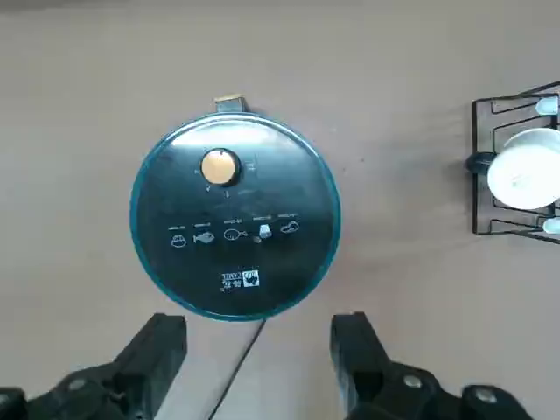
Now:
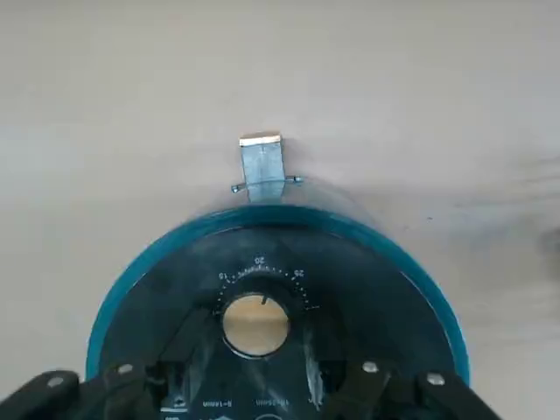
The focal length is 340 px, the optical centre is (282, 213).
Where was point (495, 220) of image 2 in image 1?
[410, 157]
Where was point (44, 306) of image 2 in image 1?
[79, 247]
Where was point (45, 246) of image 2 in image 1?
[78, 200]
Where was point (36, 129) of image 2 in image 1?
[69, 113]
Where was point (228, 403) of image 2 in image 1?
[208, 224]
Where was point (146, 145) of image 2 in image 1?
[151, 119]
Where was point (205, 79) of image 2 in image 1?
[191, 67]
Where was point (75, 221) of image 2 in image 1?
[101, 180]
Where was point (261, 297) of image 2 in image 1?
[219, 151]
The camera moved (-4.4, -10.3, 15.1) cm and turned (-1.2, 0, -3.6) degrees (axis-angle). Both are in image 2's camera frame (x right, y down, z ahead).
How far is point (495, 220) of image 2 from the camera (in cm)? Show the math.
Match in image 1: (410, 157)
Lens distortion: small
Without the rotation = (410, 157) rotated by (1.2, 0, 3.6) degrees = (414, 158)
Parallax in x = 414 − 495 = -81 px
Pixels from centre = 414 − 282 = 132 px
Depth = (focal length × move right − pixels from centre × move ahead) ÷ parallax = (340 × (-4.4) − 132 × 15.1) ÷ (-81) = (-1496 − 1993.2) ÷ (-81) = -3489.2 ÷ (-81) = 43.1 cm
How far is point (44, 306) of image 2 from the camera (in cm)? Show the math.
Match in image 1: (79, 247)
Lens distortion: small
Without the rotation = (79, 247) rotated by (1.2, 0, 3.6) degrees = (78, 227)
Parallax in y = 227 − 306 = -79 px
Pixels from centre = 227 − 213 = 14 px
Depth = (focal length × move down − pixels from centre × move ahead) ÷ parallax = (340 × (-10.3) − 14 × 15.1) ÷ (-79) = (-3502 − 211.4) ÷ (-79) = -3713.4 ÷ (-79) = 47.0 cm
